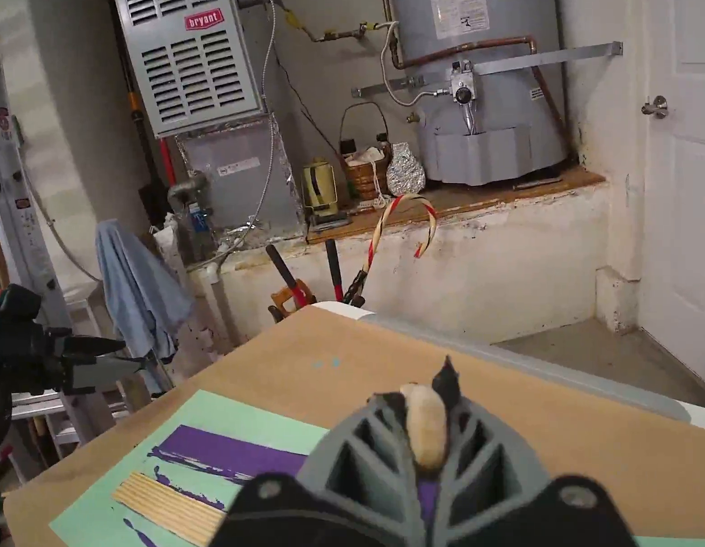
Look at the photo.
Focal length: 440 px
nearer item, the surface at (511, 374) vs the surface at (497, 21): the surface at (511, 374)
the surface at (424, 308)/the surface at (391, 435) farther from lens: the surface at (424, 308)
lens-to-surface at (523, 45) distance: 1.38 metres
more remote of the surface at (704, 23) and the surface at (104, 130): the surface at (104, 130)
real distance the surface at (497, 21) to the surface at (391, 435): 1.64 metres
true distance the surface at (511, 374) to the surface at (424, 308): 1.23 metres
